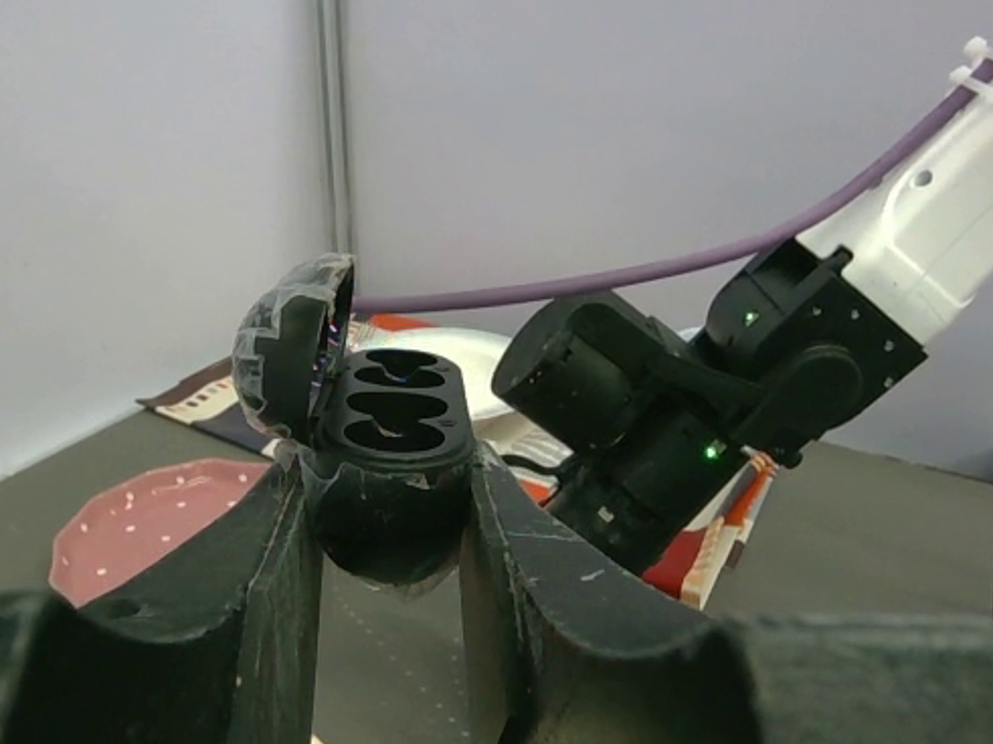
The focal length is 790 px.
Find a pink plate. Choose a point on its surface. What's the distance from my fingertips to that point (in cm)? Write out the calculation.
Where the fingertips would meet: pixel (391, 461), depth ~ 14.9 cm
Pink plate: pixel (140, 520), depth ~ 61.2 cm
Ahead = object depth - fingertip depth = 61.2 - 14.9 = 46.3 cm
Right of the fingertips ~ -19.2 cm
Down from the fingertips ~ 10.6 cm
Total distance = sqrt(ahead**2 + right**2 + down**2) = sqrt(46.3**2 + (-19.2)**2 + 10.6**2) = 51.2 cm
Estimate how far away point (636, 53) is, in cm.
74.3
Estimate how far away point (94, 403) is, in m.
0.79
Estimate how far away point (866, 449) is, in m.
0.75
